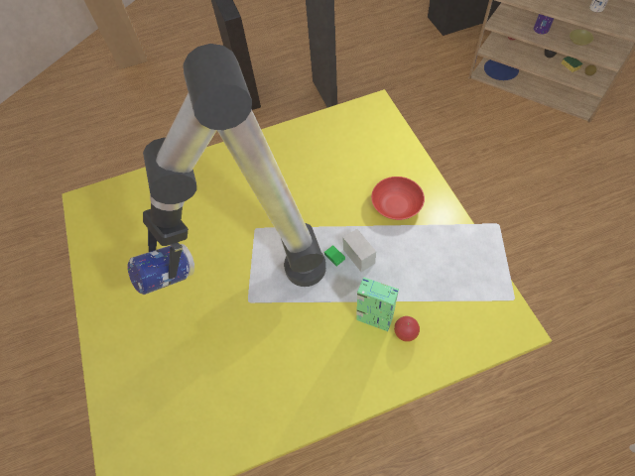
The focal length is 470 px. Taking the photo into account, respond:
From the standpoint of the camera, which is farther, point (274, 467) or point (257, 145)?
point (274, 467)

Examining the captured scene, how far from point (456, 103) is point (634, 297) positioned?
54.35 inches

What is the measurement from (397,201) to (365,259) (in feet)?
0.811

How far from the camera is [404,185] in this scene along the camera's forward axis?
1.377m

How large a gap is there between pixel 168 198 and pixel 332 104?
198.2 cm

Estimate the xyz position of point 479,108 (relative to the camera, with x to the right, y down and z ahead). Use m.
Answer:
(0.940, -0.750, 2.736)

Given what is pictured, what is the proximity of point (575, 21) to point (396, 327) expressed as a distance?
6.578 feet

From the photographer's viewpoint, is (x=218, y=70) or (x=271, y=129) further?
(x=271, y=129)

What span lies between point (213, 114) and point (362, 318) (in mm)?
672

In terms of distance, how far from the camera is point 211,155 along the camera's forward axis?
150.9 cm

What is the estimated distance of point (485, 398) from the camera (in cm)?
193.2

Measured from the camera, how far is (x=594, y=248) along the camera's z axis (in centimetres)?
224.2

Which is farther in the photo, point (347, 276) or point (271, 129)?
point (271, 129)

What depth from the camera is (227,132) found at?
747 millimetres

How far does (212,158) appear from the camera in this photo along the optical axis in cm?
150.3

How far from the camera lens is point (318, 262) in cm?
117.5

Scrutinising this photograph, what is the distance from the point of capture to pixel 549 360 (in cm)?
199.2

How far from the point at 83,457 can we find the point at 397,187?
5.435 ft

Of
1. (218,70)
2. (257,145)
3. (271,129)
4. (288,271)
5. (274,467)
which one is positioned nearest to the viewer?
(218,70)

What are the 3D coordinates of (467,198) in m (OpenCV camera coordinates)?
(0.772, -0.201, 2.427)

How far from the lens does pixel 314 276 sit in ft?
4.039

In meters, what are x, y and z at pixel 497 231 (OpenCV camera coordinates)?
(0.497, -0.018, 1.304)

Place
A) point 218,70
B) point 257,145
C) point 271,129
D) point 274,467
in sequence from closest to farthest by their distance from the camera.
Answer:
1. point 218,70
2. point 257,145
3. point 271,129
4. point 274,467
